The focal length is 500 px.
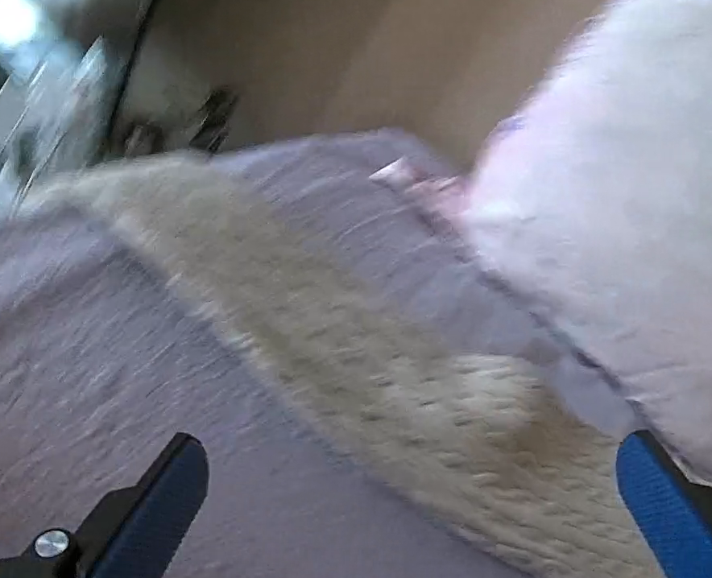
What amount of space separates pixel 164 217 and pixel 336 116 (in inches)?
16.33

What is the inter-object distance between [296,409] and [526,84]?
420 millimetres

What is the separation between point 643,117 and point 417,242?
7.43 inches

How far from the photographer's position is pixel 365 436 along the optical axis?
0.194 metres

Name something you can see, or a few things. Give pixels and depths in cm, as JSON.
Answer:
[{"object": "lilac garment", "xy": [14, 388], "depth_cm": 13.5}]

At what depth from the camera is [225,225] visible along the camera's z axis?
0.800ft

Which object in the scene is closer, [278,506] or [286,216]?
[278,506]

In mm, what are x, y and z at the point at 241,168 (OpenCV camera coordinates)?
(-72, -74, 295)

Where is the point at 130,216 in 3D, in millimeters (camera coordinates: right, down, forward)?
(-105, -34, 213)

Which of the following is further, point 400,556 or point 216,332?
point 216,332

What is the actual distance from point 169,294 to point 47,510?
107 millimetres

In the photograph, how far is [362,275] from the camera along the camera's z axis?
0.908 feet

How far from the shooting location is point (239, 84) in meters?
0.628

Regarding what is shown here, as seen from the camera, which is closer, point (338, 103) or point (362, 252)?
point (362, 252)

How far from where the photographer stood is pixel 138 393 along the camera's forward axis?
0.162 metres

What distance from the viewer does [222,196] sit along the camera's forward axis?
0.847 feet

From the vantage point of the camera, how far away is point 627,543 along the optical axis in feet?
0.698

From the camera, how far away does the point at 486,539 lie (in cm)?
17.8
